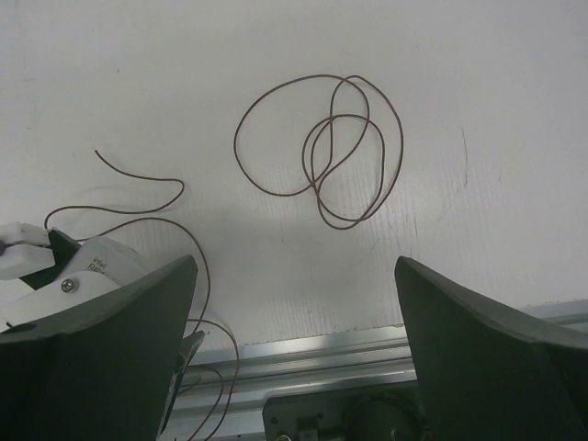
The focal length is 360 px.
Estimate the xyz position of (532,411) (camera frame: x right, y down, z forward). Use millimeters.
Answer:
(43, 33, 64)

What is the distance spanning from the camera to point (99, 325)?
0.079 m

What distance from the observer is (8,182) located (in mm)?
326

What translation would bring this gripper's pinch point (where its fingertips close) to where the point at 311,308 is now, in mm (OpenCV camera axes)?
(16, 55, 164)

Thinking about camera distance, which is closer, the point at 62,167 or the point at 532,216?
the point at 532,216

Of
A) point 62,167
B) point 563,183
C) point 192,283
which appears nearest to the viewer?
point 192,283

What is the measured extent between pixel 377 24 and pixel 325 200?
0.506 feet

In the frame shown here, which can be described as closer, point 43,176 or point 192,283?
point 192,283

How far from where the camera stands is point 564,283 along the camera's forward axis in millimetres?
298

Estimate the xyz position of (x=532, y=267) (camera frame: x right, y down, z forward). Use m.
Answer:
(0.200, 0.036, 0.299)

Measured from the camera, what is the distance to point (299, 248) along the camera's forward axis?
31.2 cm

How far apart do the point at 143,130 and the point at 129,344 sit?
0.268 metres

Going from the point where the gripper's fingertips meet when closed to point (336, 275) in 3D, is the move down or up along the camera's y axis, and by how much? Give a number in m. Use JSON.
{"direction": "down", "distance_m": 0.025}

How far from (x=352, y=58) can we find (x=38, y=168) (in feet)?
0.977

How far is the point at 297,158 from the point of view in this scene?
30.8 cm

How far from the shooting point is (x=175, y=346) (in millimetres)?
126

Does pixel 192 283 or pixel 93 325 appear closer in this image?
pixel 93 325

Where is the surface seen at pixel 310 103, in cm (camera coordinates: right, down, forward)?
(1.3, -10.4, 30.5)

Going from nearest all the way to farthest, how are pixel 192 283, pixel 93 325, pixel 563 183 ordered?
pixel 93 325 < pixel 192 283 < pixel 563 183

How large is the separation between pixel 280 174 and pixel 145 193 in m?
0.122

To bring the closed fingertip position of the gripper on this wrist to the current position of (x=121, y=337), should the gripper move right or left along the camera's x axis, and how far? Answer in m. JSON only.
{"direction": "left", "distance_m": 0.042}

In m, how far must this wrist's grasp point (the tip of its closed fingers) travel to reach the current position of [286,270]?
0.165

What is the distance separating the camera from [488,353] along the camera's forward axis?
7.7 cm

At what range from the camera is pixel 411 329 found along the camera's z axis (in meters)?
0.128

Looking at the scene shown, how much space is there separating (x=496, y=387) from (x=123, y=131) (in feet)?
1.093

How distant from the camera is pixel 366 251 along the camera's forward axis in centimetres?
30.8

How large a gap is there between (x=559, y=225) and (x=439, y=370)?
0.266 m
